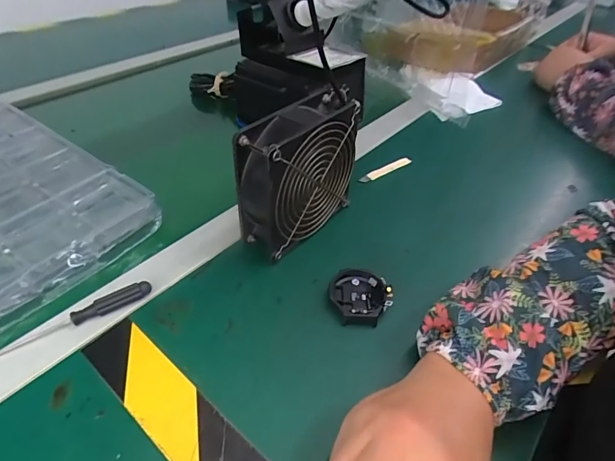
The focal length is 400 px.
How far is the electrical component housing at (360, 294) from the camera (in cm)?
33.8
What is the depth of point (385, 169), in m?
0.481
